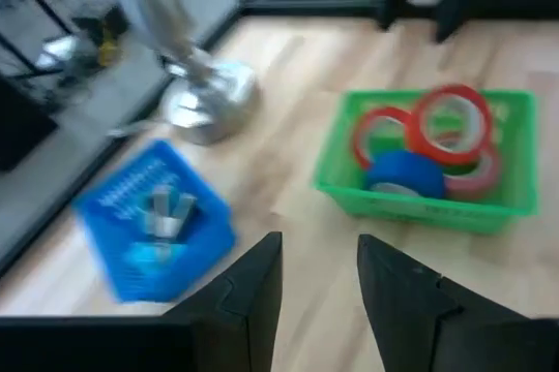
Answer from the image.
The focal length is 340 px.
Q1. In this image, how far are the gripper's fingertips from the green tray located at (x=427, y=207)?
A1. I estimate 0.161 metres.

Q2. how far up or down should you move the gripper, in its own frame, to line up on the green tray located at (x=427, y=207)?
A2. It's 0.040 metres down.

